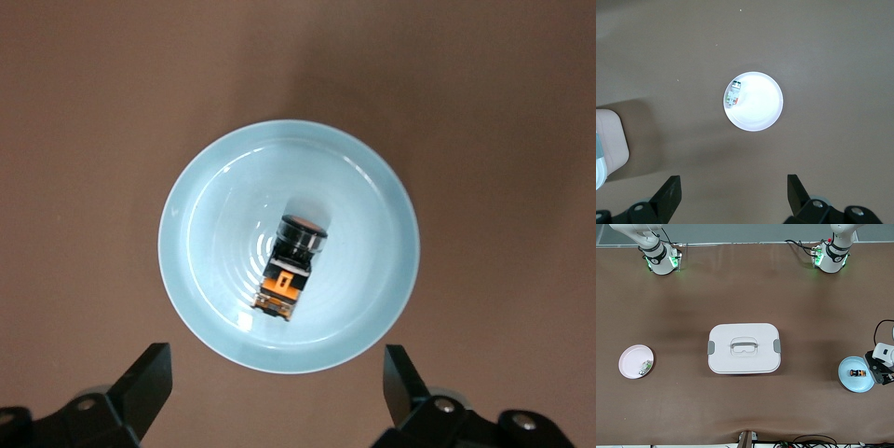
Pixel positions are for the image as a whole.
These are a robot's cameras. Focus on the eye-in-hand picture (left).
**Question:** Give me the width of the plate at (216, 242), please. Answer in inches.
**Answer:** 7

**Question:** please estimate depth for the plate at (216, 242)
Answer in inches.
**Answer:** 11

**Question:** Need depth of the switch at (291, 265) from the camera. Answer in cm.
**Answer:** 24

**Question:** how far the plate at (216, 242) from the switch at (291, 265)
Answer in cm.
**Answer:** 7

